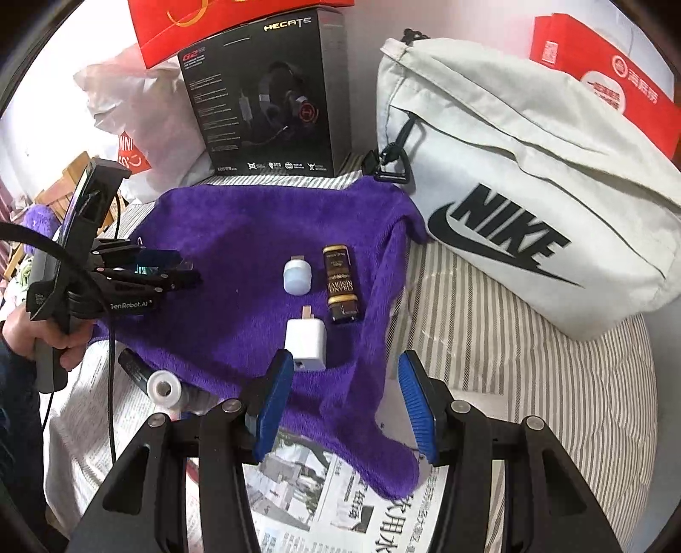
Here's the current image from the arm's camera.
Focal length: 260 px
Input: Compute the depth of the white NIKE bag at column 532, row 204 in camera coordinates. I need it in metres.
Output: 0.142 m or so.
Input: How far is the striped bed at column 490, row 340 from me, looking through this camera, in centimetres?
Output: Close to 19.0 cm.
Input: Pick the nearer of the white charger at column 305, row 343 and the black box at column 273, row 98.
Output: The white charger, I think.
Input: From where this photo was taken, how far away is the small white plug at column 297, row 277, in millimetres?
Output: Maybe 207 mm.
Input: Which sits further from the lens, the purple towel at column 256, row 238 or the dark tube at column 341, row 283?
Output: That's the purple towel.
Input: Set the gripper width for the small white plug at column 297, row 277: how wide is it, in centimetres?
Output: About 2.5 cm, judging by the image.
